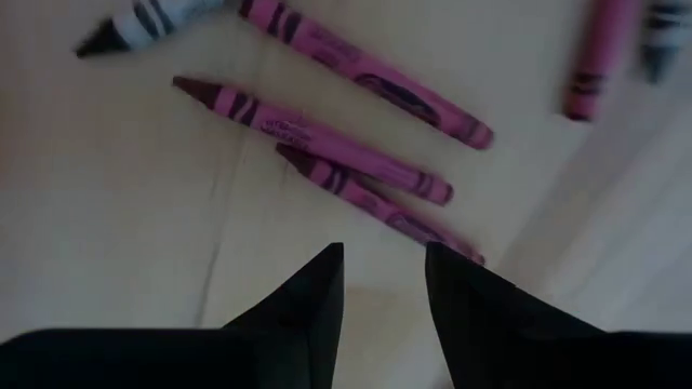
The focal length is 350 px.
**Question:** The pink crayon at column 298, row 31 sideways from the fingers: how far? Use meters.
**Answer:** left: 0.023 m

**Question:** how much left or right till im lined up with the slim paper-wrapped grey crayon at column 660, row 54
Use meters.
**Answer:** right: 0.083 m

**Question:** What forward advance puts the fingertips level with the slim paper-wrapped grey crayon at column 660, row 54? Use meters.
**Answer:** 0.018 m

**Question:** Up or down, and how much, to bring the fingers in line with the slim paper-wrapped grey crayon at column 660, row 54 in the wrist camera picture? Use meters.
**Answer:** up: 0.059 m

**Question:** In the gripper's camera frame: up or down to point at the pink crayon at column 298, row 31?
**Answer:** up

